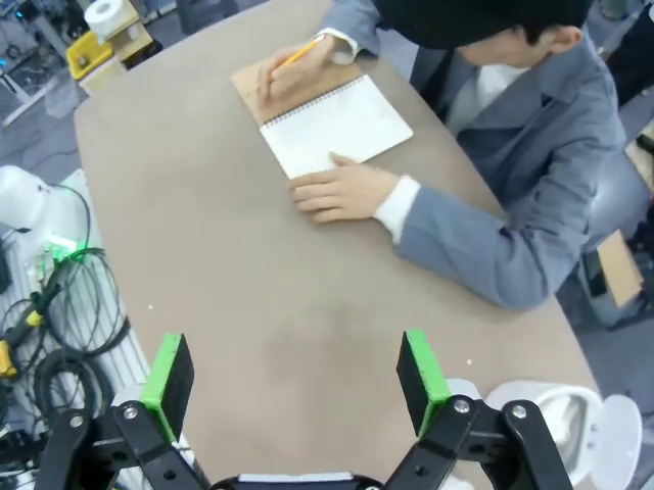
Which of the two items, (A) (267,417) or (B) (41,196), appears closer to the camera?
(A) (267,417)

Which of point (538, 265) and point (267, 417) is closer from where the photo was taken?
point (538, 265)

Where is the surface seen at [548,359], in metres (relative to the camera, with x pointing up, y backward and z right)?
(-0.164, -0.484, 0.338)

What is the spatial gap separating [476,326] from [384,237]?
0.188 metres

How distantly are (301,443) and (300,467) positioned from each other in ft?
0.119

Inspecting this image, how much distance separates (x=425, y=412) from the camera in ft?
0.334

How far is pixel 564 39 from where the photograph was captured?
271 millimetres

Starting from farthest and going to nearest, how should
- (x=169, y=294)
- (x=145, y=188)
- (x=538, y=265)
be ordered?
(x=145, y=188) > (x=169, y=294) > (x=538, y=265)

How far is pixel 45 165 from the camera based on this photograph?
5.242 feet

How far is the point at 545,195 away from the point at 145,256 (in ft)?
1.969

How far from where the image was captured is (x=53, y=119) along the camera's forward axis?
1.675 metres

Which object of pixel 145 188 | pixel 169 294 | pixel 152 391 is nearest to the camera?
pixel 152 391

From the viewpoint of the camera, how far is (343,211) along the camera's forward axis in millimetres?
507

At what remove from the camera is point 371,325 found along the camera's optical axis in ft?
1.662

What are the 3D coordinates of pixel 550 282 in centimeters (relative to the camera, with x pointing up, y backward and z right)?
(-4.0, -44.2, 30.3)

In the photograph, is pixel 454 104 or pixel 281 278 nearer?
pixel 281 278

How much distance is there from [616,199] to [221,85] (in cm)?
187.5

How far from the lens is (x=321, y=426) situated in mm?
475

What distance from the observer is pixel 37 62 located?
1784 mm

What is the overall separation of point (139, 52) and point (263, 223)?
1857 millimetres

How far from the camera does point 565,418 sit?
0.350 metres

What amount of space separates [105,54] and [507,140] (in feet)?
6.409

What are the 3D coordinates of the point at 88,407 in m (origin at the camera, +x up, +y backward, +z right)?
(-0.314, -0.596, -0.484)
